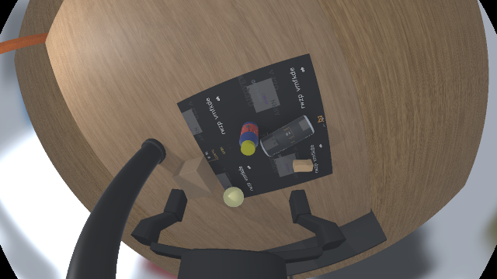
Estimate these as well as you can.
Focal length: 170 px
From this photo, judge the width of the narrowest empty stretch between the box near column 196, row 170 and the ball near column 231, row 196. 3.8 cm
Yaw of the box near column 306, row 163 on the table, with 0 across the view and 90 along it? 2°
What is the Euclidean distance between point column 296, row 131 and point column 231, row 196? 27.5 cm
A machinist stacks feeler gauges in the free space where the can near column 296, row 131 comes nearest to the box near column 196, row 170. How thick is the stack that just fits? 17.8 cm
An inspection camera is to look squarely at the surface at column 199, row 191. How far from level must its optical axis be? 90°
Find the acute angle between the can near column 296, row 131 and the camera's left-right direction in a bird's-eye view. 34°
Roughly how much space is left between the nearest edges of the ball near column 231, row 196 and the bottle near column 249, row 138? 17.6 cm
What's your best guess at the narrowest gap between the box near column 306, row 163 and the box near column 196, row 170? 24.1 cm
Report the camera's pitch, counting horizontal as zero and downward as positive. 63°
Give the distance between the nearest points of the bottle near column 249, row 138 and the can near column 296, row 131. 1.2 cm
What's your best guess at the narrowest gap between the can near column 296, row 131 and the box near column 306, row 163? 6.6 cm
